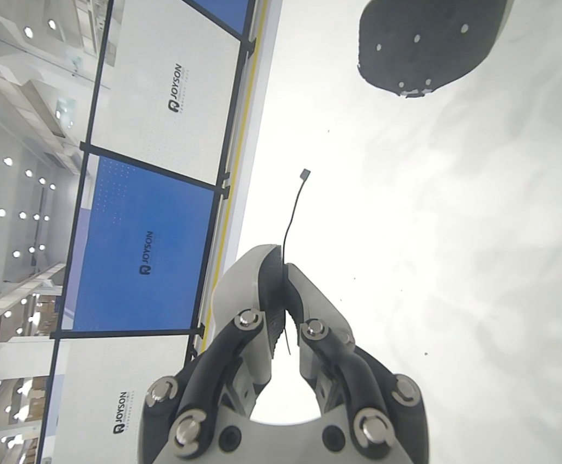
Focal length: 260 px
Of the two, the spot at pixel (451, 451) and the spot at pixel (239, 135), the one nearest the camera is the spot at pixel (451, 451).
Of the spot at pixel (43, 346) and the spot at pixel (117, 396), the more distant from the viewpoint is the spot at pixel (43, 346).
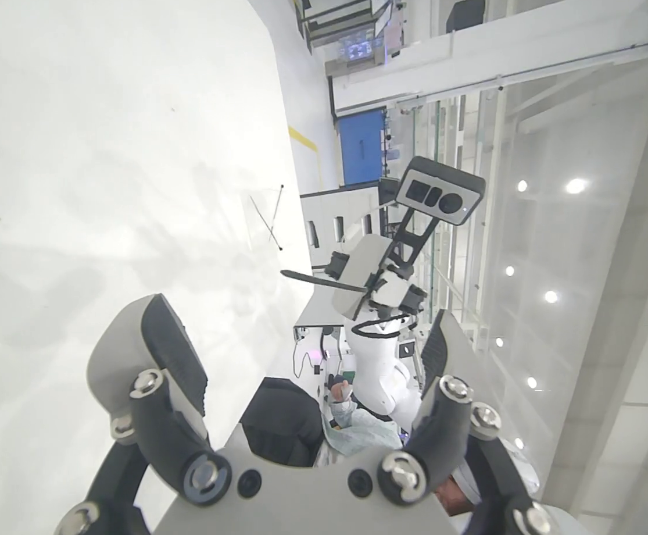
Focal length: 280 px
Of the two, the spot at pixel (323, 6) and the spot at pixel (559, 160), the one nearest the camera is the spot at pixel (323, 6).
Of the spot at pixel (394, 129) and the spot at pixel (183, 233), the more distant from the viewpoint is the spot at pixel (394, 129).
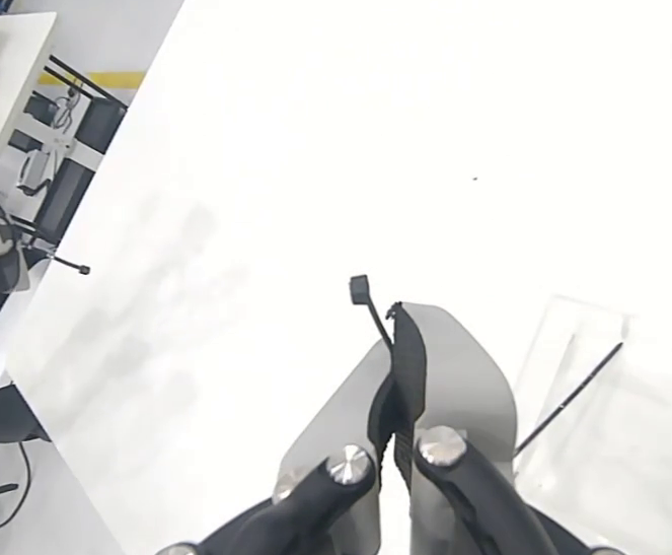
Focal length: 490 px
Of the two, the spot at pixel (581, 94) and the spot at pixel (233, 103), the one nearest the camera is the spot at pixel (581, 94).
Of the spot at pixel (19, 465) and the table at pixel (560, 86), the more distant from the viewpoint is the spot at pixel (19, 465).
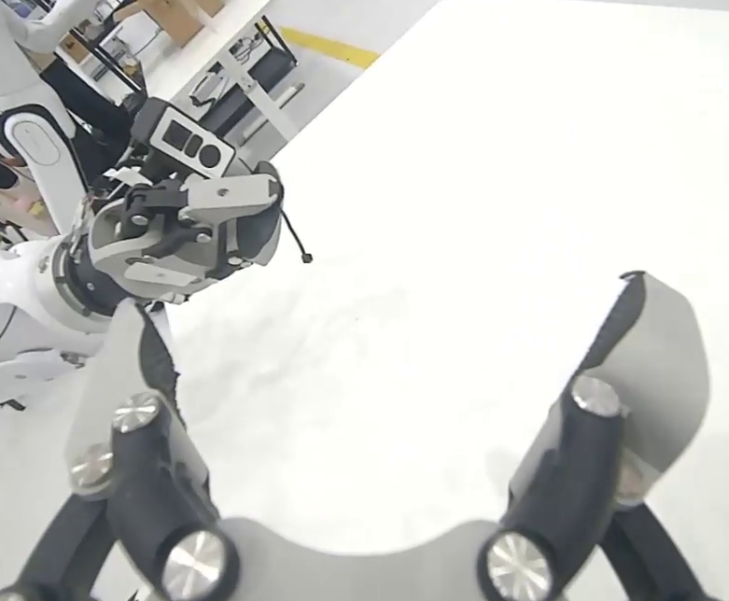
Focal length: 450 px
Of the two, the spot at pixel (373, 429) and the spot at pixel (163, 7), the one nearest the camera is the spot at pixel (373, 429).
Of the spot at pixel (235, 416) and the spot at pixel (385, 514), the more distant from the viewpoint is the spot at pixel (235, 416).
